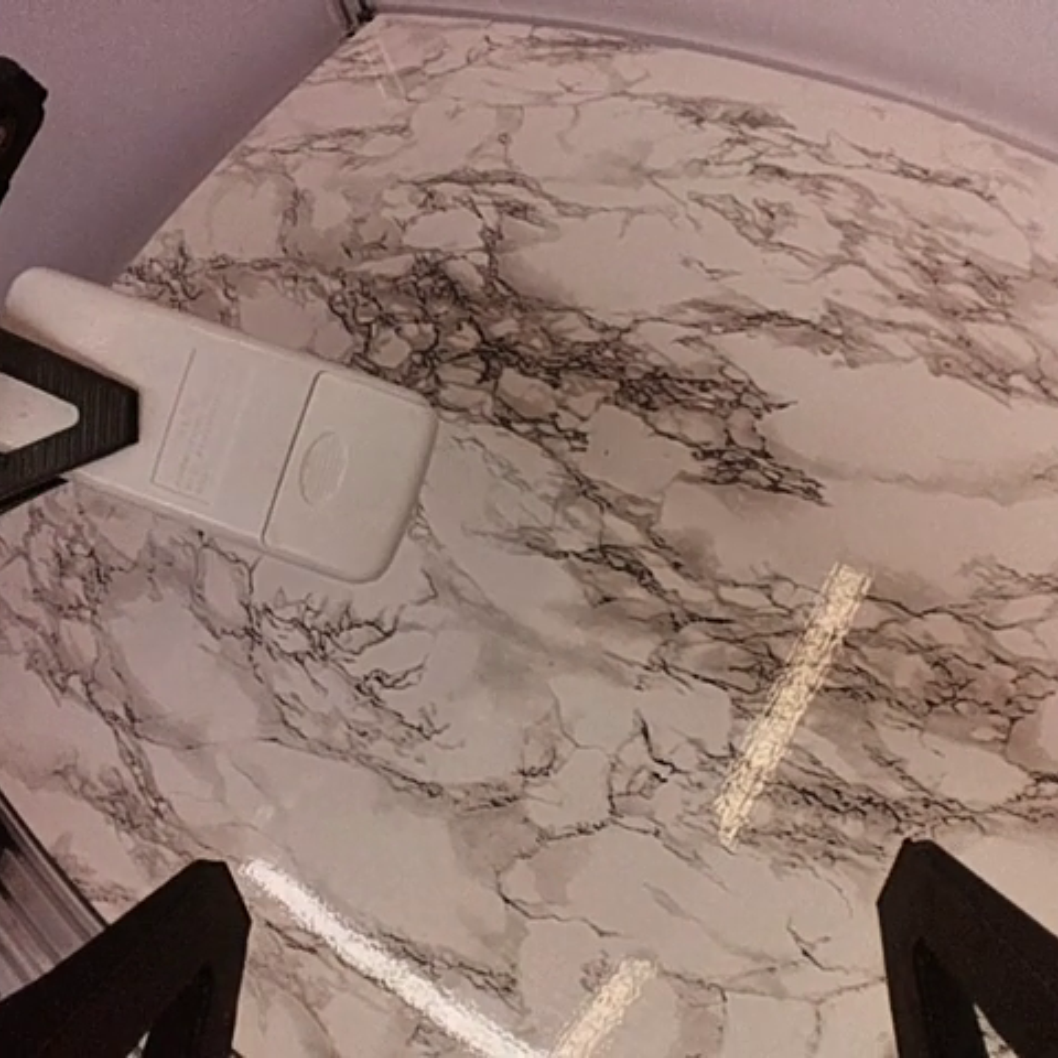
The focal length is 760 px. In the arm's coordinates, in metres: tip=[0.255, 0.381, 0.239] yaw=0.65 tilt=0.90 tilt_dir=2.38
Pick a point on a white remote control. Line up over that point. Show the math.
White remote control: pixel (274, 450)
Going straight down, the gripper lands at: (660, 863)
Offset right in the picture ≈ -0.083 m
Offset up in the picture ≈ 0.102 m
Picture right, in the arm's axes = (cos(yaw), sin(yaw)) = (cos(0.65), sin(0.65)) = (0.796, 0.605)
Picture up, in the arm's axes = (-sin(yaw), cos(yaw)) = (-0.605, 0.796)
Move = offset right * picture right + offset up * picture up = -0.083 * (0.796, 0.605) + 0.102 * (-0.605, 0.796) = (-0.128, 0.031) m
Target = tip + move = (0.255, 0.381) + (-0.128, 0.031) = (0.127, 0.412) m
Length of the move = sqrt((-0.128)^2 + 0.031^2) = 0.132 m
Lined up before the move (within 0.02 m)? 0.132 >= 0.02, so no
